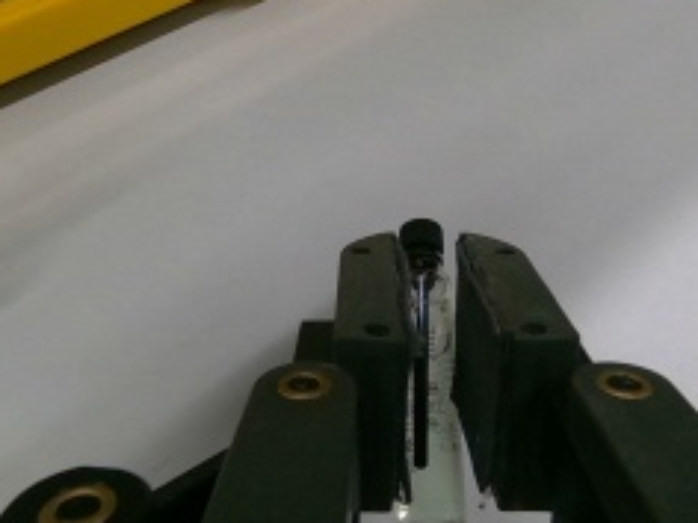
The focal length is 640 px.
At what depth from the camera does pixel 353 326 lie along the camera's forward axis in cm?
8.4

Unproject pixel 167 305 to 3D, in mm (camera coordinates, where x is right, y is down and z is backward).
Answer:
(-40, 10, -145)

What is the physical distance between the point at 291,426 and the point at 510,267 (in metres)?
0.045

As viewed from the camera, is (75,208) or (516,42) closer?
(75,208)

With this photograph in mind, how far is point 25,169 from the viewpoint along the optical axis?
0.168 meters

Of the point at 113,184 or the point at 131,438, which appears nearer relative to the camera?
the point at 131,438

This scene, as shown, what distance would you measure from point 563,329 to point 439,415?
0.085 feet

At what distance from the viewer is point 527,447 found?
0.264 feet

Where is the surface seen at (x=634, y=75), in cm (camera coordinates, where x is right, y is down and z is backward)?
(8.7, -5.7, -19.4)

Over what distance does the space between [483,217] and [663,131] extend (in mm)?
65

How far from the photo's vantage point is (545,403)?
0.079 m

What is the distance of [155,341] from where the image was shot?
140mm

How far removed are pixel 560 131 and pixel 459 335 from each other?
0.342 ft

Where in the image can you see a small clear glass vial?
[430,379]

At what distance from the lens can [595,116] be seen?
0.183 metres

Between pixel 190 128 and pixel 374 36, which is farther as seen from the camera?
pixel 374 36

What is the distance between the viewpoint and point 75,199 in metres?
0.163

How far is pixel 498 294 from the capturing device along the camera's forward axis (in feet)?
0.289
